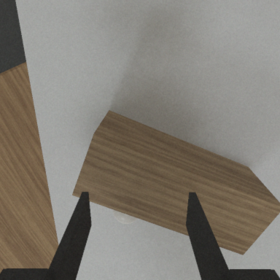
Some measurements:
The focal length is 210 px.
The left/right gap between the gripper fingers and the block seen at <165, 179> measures 0.018 m to the right.
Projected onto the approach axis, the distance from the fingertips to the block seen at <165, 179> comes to 0.031 m.
